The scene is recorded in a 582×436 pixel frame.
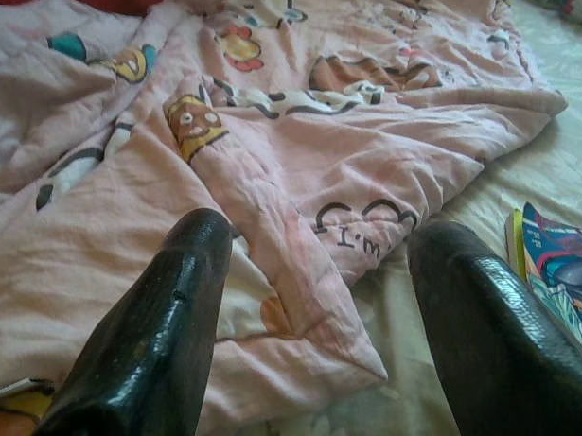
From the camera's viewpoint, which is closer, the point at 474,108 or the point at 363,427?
the point at 363,427

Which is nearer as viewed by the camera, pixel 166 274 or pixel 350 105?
pixel 166 274

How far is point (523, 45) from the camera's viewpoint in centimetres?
69.8

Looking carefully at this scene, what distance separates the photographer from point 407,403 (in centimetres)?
23.5

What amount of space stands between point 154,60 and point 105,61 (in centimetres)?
7.1

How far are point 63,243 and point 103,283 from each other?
4.3 cm

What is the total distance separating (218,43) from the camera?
0.54m

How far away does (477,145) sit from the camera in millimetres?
383

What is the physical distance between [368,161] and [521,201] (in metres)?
0.18

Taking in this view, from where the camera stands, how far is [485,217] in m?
0.36

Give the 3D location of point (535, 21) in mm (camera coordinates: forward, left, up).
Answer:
(883, -570, 460)

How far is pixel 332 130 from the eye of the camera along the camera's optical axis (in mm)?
360

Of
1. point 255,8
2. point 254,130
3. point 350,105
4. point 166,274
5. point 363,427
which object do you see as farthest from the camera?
point 255,8

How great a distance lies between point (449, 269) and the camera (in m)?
0.08

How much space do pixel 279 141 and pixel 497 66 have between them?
439 mm

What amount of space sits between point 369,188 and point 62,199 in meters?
0.22

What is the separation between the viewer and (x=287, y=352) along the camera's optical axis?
0.689ft

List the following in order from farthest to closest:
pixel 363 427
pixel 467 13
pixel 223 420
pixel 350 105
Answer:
pixel 467 13 → pixel 350 105 → pixel 363 427 → pixel 223 420

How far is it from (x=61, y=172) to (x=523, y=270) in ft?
1.23

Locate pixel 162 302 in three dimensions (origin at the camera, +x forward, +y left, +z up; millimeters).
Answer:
(62, 21, -14)

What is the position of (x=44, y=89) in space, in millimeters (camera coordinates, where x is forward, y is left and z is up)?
(321, 209, 109)

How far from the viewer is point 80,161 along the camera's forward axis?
0.31m

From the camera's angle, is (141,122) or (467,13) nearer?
(141,122)
